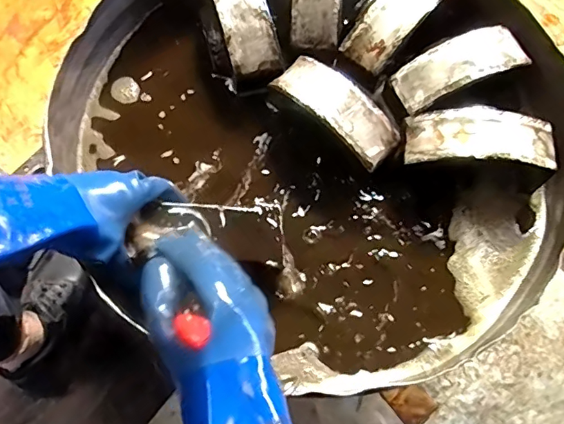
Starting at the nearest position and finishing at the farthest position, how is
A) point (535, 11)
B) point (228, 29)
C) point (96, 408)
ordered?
point (228, 29) < point (96, 408) < point (535, 11)

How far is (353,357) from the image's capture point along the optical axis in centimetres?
53.0

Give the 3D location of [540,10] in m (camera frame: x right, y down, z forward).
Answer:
(0.597, -0.464, 1.141)

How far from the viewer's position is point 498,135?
53.4 cm

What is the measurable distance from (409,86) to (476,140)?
10.4 cm

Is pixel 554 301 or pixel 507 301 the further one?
pixel 554 301

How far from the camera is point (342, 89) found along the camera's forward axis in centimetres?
56.0

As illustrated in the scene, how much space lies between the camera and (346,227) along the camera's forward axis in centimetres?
57.6

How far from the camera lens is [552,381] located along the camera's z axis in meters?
0.83

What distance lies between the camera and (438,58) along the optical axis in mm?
575

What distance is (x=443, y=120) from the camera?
1.817ft

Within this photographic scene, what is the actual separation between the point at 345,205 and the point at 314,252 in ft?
0.23

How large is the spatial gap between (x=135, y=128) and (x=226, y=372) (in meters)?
0.37

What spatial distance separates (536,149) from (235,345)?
0.40 meters

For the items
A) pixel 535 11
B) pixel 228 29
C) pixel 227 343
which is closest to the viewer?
pixel 227 343

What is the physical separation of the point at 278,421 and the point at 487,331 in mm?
295

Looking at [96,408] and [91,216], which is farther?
[96,408]

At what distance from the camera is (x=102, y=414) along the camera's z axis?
79.9 centimetres

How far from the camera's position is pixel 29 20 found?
1.12 meters

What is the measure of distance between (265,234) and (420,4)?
1.115 feet

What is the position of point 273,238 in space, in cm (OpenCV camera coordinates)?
(-1.0, 3.0, 53.6)

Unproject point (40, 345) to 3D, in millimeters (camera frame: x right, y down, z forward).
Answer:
(-365, 202, 717)

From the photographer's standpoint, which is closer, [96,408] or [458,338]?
[458,338]
